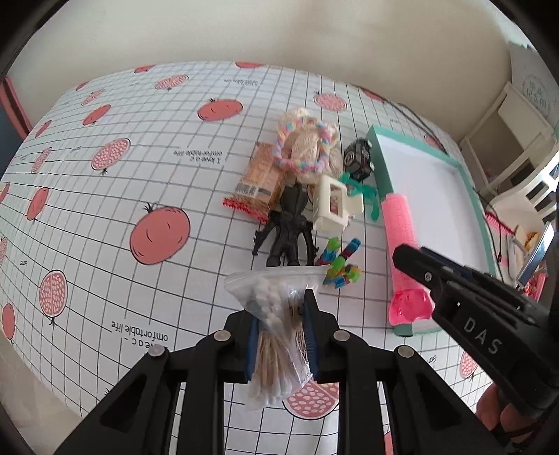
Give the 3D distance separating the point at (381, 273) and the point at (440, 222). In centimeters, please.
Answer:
~15.0 cm
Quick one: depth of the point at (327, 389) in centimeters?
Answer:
~16.3 cm
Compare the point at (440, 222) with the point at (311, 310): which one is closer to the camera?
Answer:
the point at (311, 310)
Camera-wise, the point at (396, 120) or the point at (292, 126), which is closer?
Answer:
the point at (292, 126)
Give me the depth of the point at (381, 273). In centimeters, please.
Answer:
~21.4 cm
